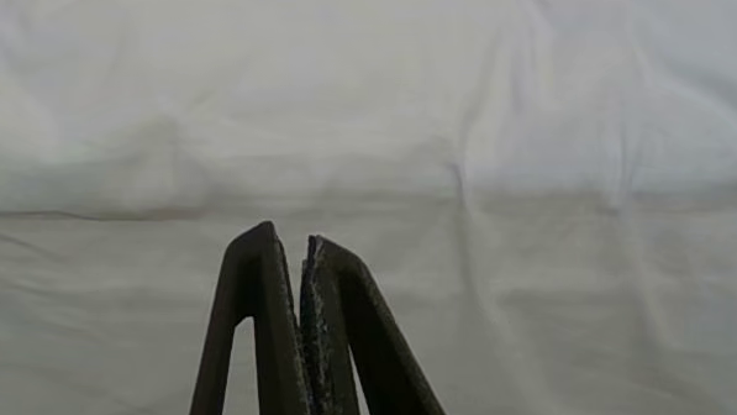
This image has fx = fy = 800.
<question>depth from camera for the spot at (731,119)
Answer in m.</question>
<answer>0.38 m</answer>
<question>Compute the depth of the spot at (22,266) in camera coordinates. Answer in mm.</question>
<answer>338 mm</answer>
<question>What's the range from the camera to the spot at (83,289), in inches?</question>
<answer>14 in</answer>
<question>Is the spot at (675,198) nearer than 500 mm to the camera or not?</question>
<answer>yes</answer>
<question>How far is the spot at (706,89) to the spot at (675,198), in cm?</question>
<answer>5 cm</answer>
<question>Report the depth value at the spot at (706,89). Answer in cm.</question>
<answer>39 cm</answer>
